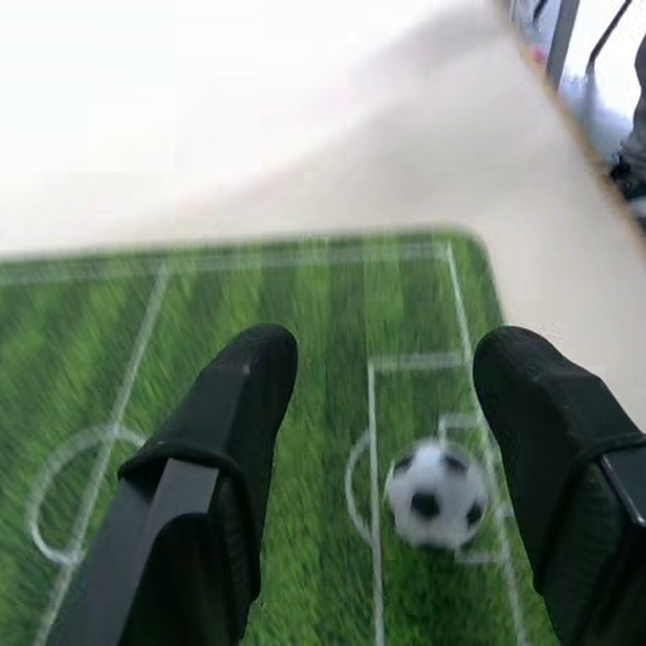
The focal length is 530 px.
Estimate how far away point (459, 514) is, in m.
0.119
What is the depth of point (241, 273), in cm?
20.2
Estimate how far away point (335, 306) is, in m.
0.185
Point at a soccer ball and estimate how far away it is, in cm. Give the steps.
Position in the image: (435, 485)
Endpoints: (436, 440), (436, 547)
Apparent size = 547 - 440 = 107 px
Real size: about 2.4 cm
Distance = focal length * real size / apparent size = 530 * 2.4 / 107 = 11.9 cm
